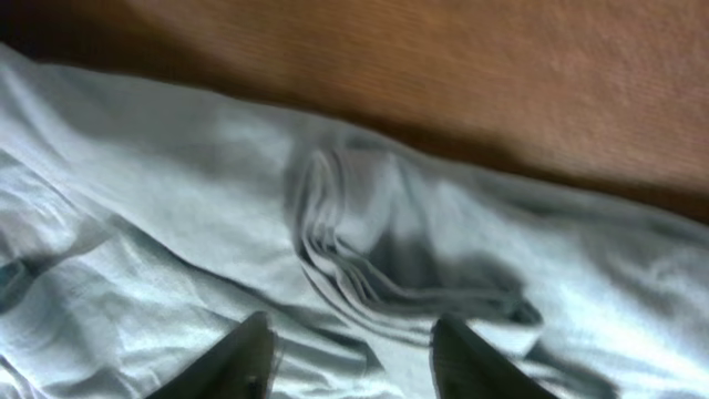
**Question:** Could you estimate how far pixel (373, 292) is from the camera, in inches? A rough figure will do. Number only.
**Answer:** 5

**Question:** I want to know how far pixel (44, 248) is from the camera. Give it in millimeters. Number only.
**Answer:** 170

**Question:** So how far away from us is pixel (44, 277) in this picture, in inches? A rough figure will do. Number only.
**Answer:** 7

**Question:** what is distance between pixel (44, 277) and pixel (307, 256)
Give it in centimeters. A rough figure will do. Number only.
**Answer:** 13

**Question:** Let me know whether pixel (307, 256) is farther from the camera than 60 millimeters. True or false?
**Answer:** true

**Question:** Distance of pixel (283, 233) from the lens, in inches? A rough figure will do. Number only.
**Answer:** 5

